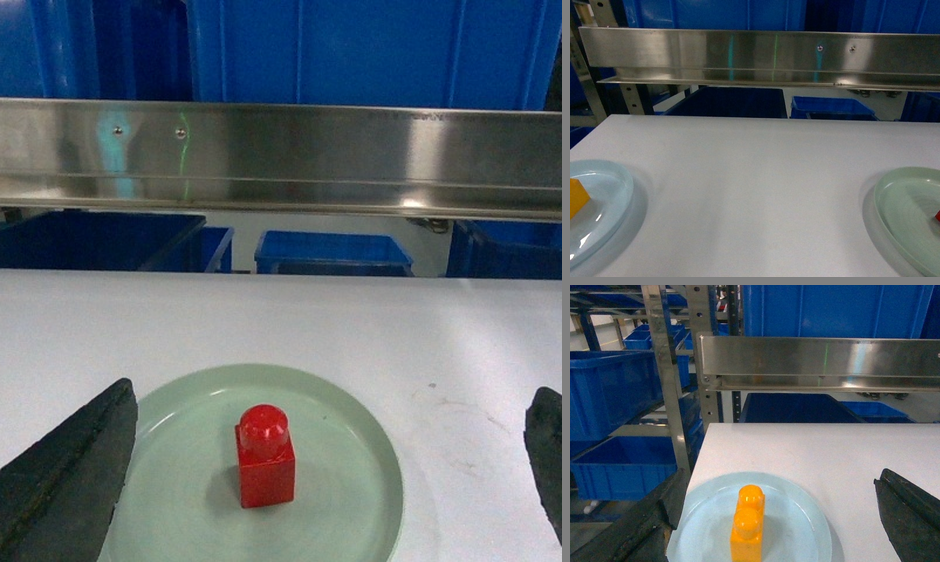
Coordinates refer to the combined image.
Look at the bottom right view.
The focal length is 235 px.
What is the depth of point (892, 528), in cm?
9.2
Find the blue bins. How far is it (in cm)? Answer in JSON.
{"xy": [610, 388], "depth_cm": 52.1}
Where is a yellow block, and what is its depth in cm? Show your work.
Location: (748, 524)
Endpoints: (733, 523), (763, 524)
Apparent size = √((763 − 733)² + (524 − 523)²) = 30 px
Actual size ≈ 3.0 cm
Distance from the camera = focal length × actual size ÷ apparent size = 235 × 3.0 ÷ 30 = 23.5 cm
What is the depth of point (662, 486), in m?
0.086
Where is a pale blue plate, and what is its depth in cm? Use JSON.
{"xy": [801, 516], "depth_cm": 28.5}
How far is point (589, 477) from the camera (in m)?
0.873
